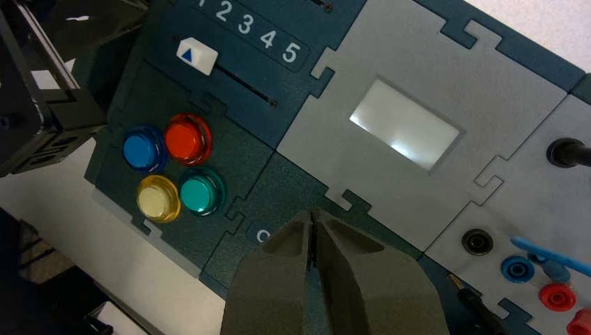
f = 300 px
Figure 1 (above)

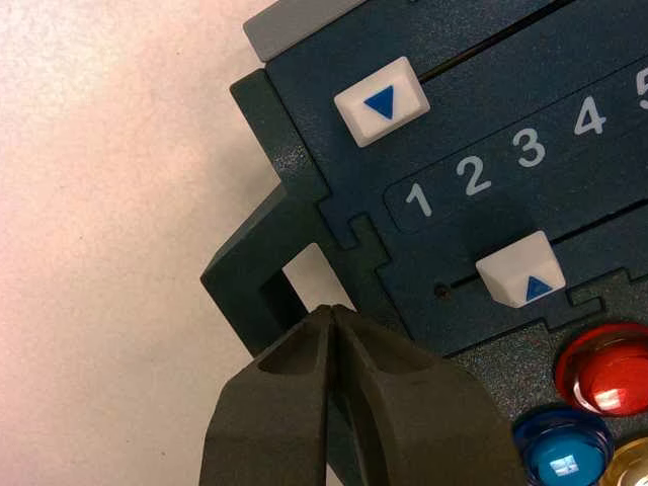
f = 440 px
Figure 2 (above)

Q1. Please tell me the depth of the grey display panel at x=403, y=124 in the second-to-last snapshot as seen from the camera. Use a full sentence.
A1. The picture puts the grey display panel at x=403, y=124 in the second-to-last snapshot at a depth of 15 centimetres.

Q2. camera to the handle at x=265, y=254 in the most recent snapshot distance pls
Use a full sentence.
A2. The z-distance from the camera to the handle at x=265, y=254 in the most recent snapshot is 12 centimetres.

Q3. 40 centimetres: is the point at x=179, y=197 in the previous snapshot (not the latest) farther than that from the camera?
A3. no

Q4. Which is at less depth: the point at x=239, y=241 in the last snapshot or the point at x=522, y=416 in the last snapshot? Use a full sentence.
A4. Comparing how far the point at x=239, y=241 in the last snapshot and the point at x=522, y=416 in the last snapshot are from the camera, the nearer is the point at x=239, y=241 in the last snapshot.

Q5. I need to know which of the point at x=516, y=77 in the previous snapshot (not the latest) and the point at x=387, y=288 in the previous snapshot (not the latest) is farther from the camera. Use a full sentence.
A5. Of the point at x=516, y=77 in the previous snapshot (not the latest) and the point at x=387, y=288 in the previous snapshot (not the latest), the camera is farther from the point at x=516, y=77 in the previous snapshot (not the latest).

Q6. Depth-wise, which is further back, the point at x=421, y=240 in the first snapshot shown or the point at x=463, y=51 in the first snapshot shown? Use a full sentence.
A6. Between the point at x=421, y=240 in the first snapshot shown and the point at x=463, y=51 in the first snapshot shown, the more distant from the lens is the point at x=421, y=240 in the first snapshot shown.

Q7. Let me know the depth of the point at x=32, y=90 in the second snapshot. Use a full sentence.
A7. The point at x=32, y=90 in the second snapshot appears at a camera distance of 19 centimetres.

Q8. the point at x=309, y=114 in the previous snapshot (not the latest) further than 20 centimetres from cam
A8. no

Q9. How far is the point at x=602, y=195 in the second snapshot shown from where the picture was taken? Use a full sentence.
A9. The camera sees the point at x=602, y=195 in the second snapshot shown at a depth of 11 centimetres.

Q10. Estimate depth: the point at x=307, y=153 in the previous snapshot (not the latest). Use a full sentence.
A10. From where the picture was taken, the point at x=307, y=153 in the previous snapshot (not the latest) is about 17 centimetres away.

